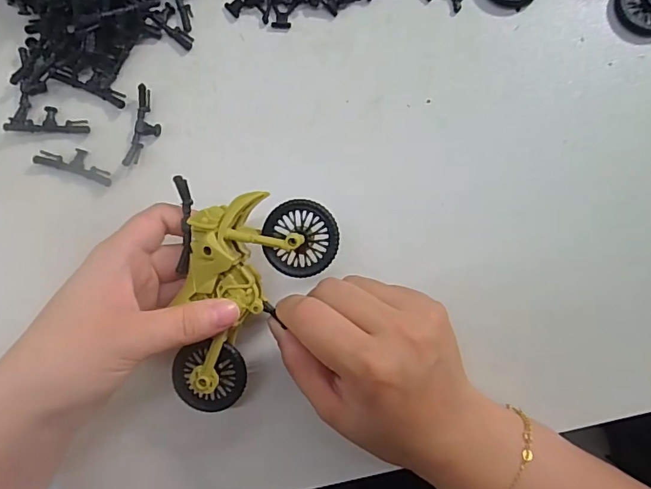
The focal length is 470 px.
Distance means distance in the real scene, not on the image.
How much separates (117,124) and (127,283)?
11.5 cm

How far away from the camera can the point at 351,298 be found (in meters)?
0.209

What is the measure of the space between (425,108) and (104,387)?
22.0 centimetres

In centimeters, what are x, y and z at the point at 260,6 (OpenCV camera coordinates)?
(-4.0, -14.5, 28.1)

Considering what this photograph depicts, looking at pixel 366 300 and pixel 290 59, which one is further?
pixel 290 59

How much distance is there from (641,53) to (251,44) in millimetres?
228

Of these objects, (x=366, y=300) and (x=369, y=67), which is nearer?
(x=366, y=300)

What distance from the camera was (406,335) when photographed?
0.197 m

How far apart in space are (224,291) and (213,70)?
14.2 cm

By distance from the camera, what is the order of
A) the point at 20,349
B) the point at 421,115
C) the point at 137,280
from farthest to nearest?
the point at 421,115 > the point at 137,280 > the point at 20,349

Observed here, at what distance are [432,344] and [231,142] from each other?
165mm

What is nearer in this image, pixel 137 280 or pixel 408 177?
pixel 137 280

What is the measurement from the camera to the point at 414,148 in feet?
0.913

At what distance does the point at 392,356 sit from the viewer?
0.193 meters

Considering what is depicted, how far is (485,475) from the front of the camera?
22.3 centimetres

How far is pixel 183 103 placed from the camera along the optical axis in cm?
28.2

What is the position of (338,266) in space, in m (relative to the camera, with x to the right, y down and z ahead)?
(0.007, 0.013, 0.280)

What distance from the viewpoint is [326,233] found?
0.767ft

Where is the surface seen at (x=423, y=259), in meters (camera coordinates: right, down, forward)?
(0.058, 0.009, 0.283)

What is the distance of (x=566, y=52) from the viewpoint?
27.8 centimetres

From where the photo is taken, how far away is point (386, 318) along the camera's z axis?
0.202 meters

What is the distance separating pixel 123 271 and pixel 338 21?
0.623 feet

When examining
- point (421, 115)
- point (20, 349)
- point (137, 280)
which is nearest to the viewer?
point (20, 349)
